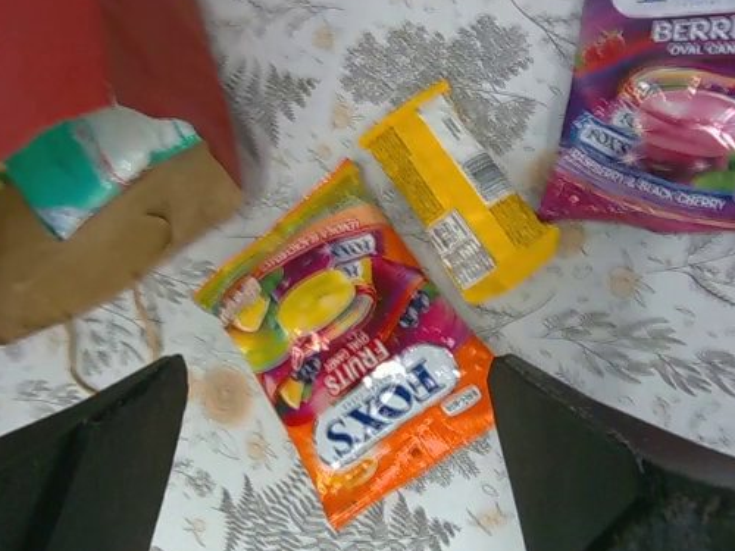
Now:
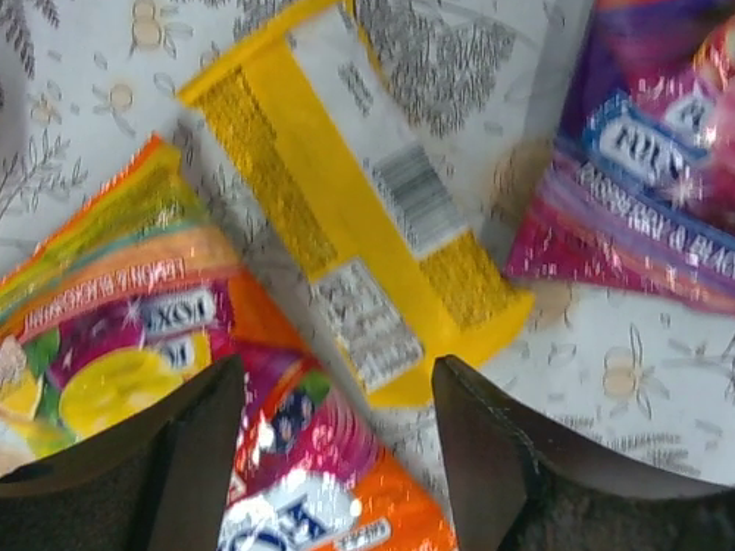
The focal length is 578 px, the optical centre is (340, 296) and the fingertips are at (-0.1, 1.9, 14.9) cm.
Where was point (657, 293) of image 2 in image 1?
[626, 215]
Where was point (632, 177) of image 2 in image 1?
[601, 152]
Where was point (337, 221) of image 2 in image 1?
[443, 191]
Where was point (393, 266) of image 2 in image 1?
[474, 212]
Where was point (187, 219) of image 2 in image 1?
[362, 199]
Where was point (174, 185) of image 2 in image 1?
[354, 183]
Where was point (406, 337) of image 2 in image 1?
[484, 256]
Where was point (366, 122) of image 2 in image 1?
[458, 143]
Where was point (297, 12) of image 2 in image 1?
[421, 98]
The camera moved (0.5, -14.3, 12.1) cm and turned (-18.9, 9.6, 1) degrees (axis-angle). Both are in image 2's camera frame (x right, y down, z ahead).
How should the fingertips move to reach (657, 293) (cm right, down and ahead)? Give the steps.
Match in image 1: (626, 215)
Lens distortion: small
Corrected for the turn = (626, 215) rotated by (18.9, -9.6, -1) degrees = (533, 12)
Shift in y = 12 − 293 = -281 px
Pixels from centre = 12 − 296 = -284 px
Depth = (focal length × move down − pixels from centre × move ahead) / shift = (578 × (-14.3) − (-284) × 12.1) / (-281) = (-8265.4 − (-3436.4)) / (-281) = -4829 / (-281) = 17.2 cm
Right of the camera = (x − centre x) × depth / focal length = (657 − 340) × 17.2 / 578 = 9.4 cm
Down from the camera = (y − centre y) × depth / focal length = (293 − 296) × 17.2 / 578 = -0.1 cm
From the fingertips = (right, down, depth) − fingertips = (9.4, -0.1, 17.2) − (-0.1, 1.9, 14.9) = (9.5, -2.0, 2.3) cm
If I closed now, would that point be between the fingertips? no
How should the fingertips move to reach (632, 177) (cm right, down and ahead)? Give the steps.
Match in image 1: (601, 152)
Lens distortion: small
Corrected for the turn = (601, 152) rotated by (18.9, -9.6, -1) degrees = (516, -65)
Shift in y = -65 − 177 = -242 px
Pixels from centre = -65 − 296 = -361 px
Depth = (focal length × move down − pixels from centre × move ahead) / shift = (578 × (-14.3) − (-361) × 12.1) / (-242) = (-8265.4 − (-4368.1)) / (-242) = -3897.3 / (-242) = 16.1 cm
Right of the camera = (x − centre x) × depth / focal length = (632 − 340) × 16.1 / 578 = 8.1 cm
Down from the camera = (y − centre y) × depth / focal length = (177 − 296) × 16.1 / 578 = -3.3 cm
From the fingertips = (right, down, depth) − fingertips = (8.1, -3.3, 16.1) − (-0.1, 1.9, 14.9) = (8.2, -5.2, 1.2) cm
If I closed now, would that point be between the fingertips? no
